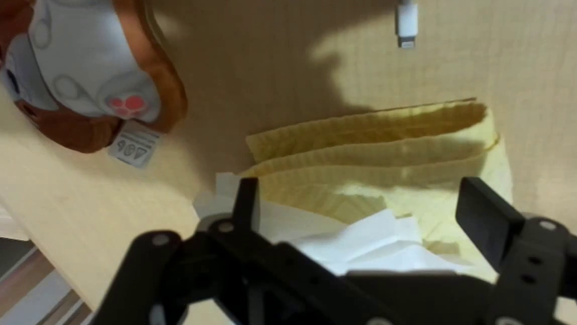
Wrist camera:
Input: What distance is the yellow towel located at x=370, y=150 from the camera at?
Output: around 20 centimeters
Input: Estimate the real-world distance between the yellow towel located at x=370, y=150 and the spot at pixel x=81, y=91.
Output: around 16 centimeters
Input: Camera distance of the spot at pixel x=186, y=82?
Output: around 25 centimeters
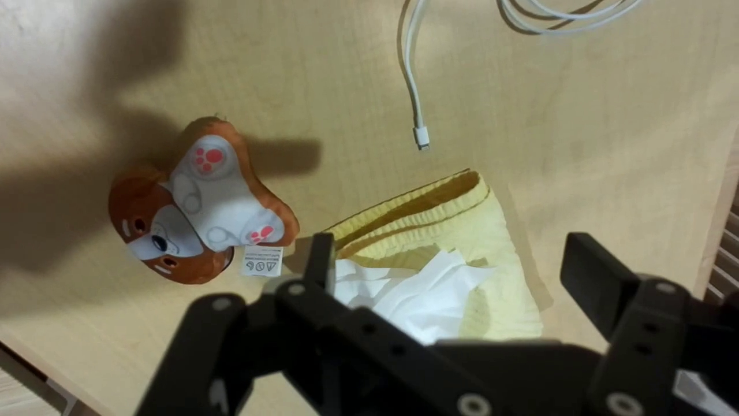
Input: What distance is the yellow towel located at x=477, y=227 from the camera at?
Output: around 36 centimeters
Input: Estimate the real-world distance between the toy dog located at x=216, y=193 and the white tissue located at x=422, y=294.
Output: around 19 centimeters
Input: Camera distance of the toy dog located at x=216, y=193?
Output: around 30 centimeters
